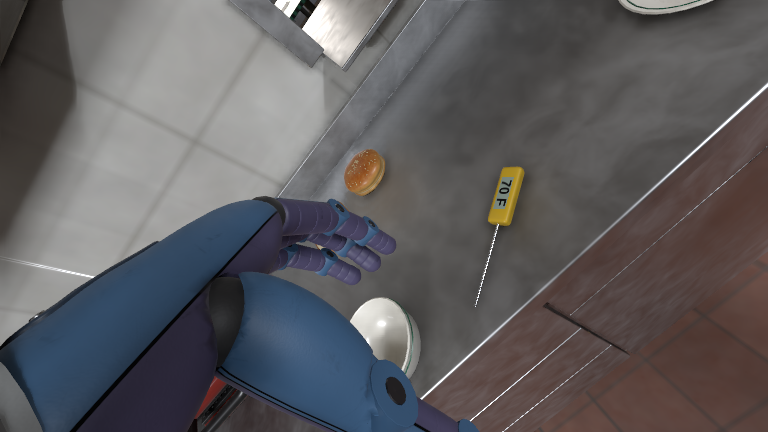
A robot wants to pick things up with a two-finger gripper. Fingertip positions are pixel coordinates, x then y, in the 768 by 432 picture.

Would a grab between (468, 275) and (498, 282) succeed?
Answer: No

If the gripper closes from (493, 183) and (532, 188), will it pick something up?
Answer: Yes

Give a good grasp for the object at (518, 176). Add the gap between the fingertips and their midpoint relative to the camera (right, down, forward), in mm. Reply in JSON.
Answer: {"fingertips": [[486, 212], [522, 221]], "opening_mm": 58, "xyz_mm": [172, 1, 465]}

